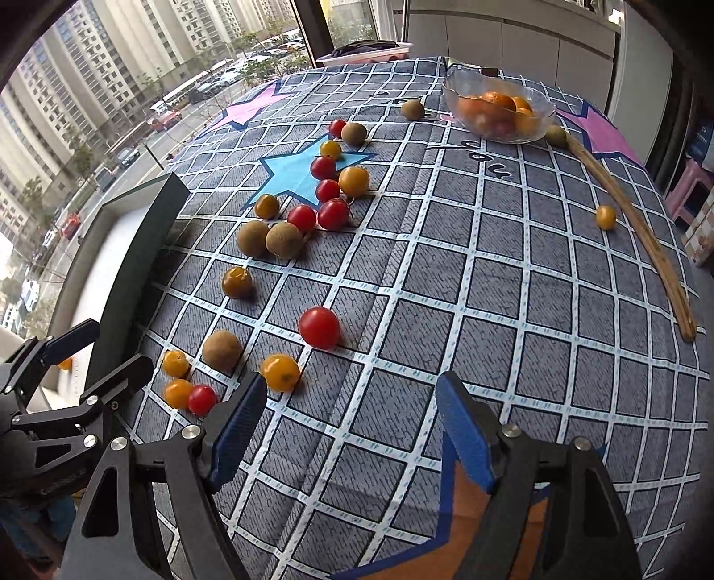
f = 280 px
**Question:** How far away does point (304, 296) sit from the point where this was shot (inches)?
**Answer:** About 7 in from the camera.

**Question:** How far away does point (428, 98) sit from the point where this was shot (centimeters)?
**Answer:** It's roughly 27 cm from the lens.

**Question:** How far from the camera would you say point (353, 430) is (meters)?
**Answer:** Somewhere near 0.13 m.

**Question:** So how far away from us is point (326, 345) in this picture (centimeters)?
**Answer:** The depth is 15 cm.

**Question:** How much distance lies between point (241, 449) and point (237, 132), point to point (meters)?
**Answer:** Close to 0.43 m.

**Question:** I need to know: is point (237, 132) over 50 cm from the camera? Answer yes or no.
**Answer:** no

